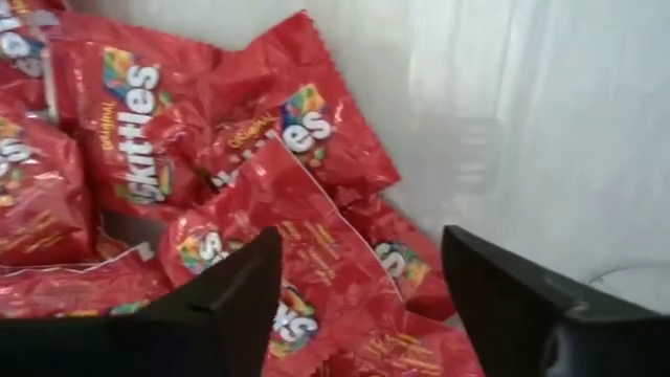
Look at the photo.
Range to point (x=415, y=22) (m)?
0.124 metres.
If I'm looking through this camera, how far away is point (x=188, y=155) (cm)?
13.3 centimetres.
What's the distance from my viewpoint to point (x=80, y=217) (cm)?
13.7 centimetres.
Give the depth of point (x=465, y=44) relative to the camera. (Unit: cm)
12.4 centimetres.
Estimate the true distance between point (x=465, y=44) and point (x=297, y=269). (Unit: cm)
10.6 centimetres.
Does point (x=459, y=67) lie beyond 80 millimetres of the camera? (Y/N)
Y.
